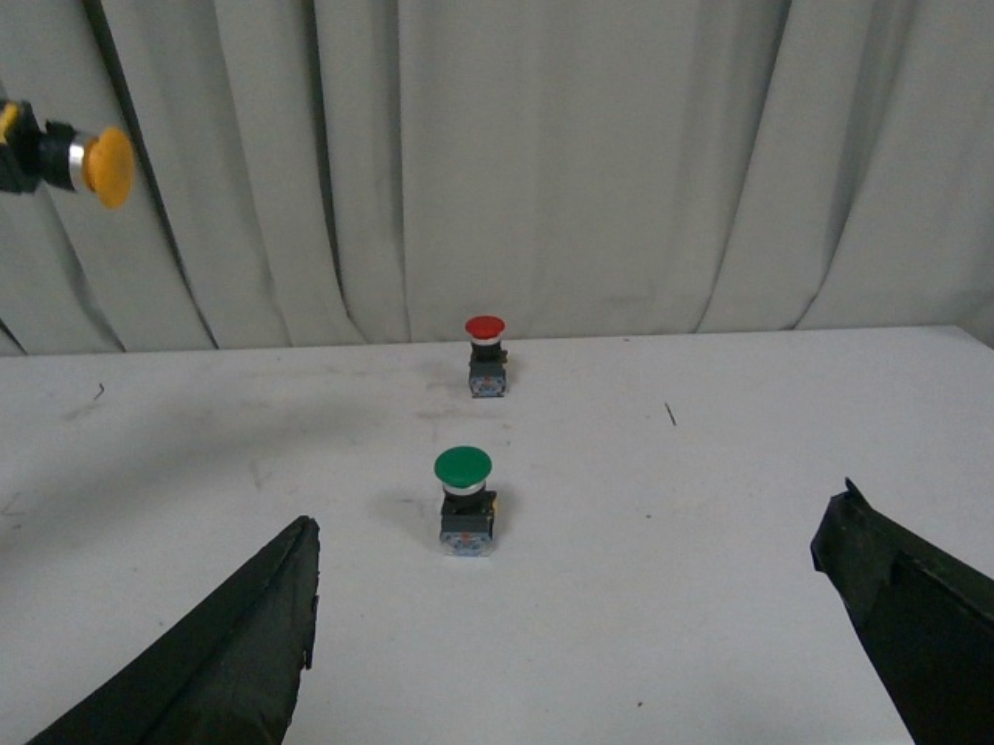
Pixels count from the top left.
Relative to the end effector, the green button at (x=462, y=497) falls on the left.
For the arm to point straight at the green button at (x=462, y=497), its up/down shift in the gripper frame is 8.1 inches down.
